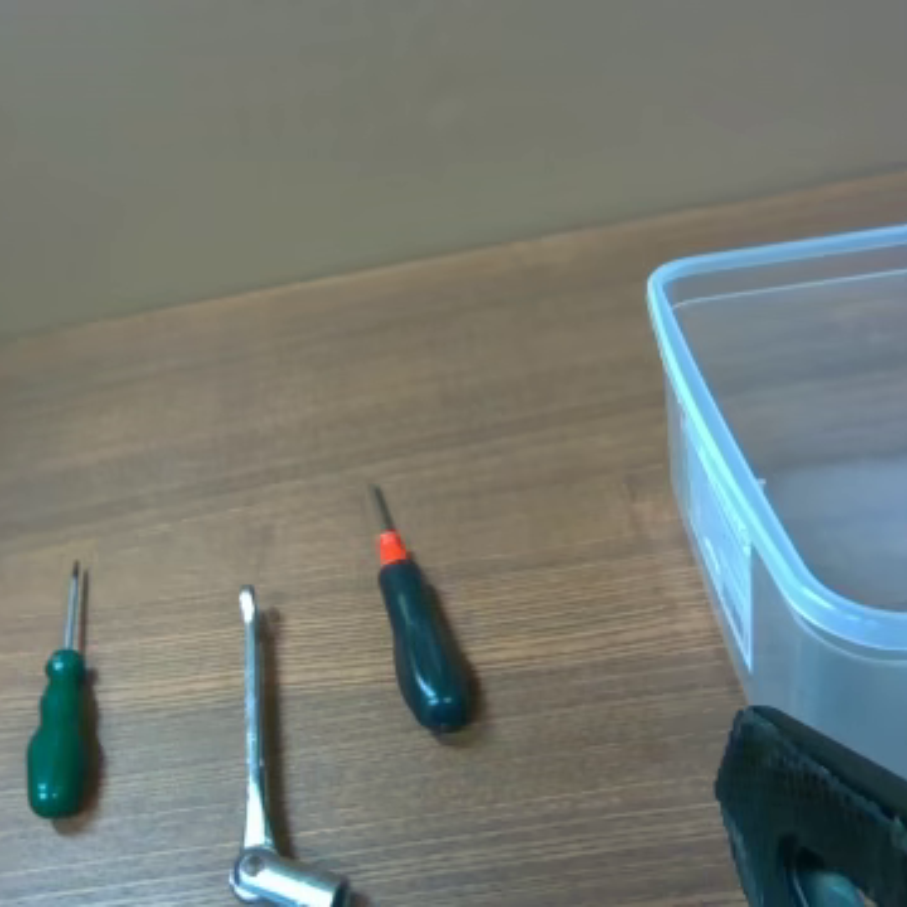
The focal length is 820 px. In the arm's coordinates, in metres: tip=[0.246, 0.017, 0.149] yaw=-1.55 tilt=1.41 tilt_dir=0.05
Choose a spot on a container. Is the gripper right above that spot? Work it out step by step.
Container: at (862, 411)
Where the gripper would land: below the picture
Offset right in the picture ≈ 0.187 m
Offset up in the picture ≈ 0.218 m
Picture right, in the arm's axes = (cos(yaw), sin(yaw)) = (cos(-1.55), sin(-1.55)) = (0.021, -1.000)
Picture up, in the arm's axes = (-sin(yaw), cos(yaw)) = (1.000, 0.021)
Move = offset right · picture right + offset up · picture up = 0.187 · (0.021, -1.000) + 0.218 · (1.000, 0.021) = (0.222, -0.182) m
Goal = tip + move = (0.246, 0.017) + (0.222, -0.182) = (0.468, -0.165) m
Length of the move = √(0.222² + (-0.182)²) = 0.287 m
Lined up (within 0.02 m)? 0.287 ≥ 0.02, so no
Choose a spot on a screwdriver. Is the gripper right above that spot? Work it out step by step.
Screwdriver: at (432, 668)
Where the gripper would land: below the picture
Offset right in the picture ≈ 0.003 m
Offset up in the picture ≈ 0.128 m
Picture right, in the arm's axes = (cos(yaw), sin(yaw)) = (cos(-1.55), sin(-1.55)) = (0.021, -1.000)
Picture up, in the arm's axes = (-sin(yaw), cos(yaw)) = (1.000, 0.021)
Move = offset right · picture right + offset up · picture up = 0.003 · (0.021, -1.000) + 0.128 · (1.000, 0.021) = (0.128, 0.000) m
Goal = tip + move = (0.246, 0.017) + (0.128, 0.000) = (0.374, 0.017) m
Length of the move = √(0.128² + 0.000²) = 0.128 m
Lined up (within 0.02 m)? 0.128 ≥ 0.02, so no
